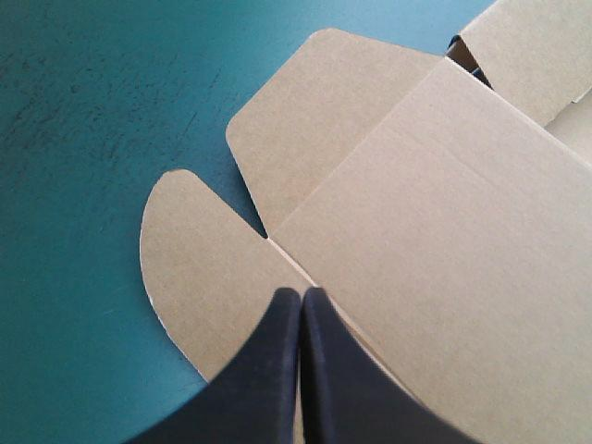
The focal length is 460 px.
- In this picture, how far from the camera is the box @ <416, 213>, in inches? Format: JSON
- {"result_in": 12.5}
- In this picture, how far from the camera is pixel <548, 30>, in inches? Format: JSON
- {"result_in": 13.9}
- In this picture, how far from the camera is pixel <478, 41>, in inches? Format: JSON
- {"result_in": 13.1}
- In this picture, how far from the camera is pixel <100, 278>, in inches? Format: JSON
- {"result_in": 14.1}
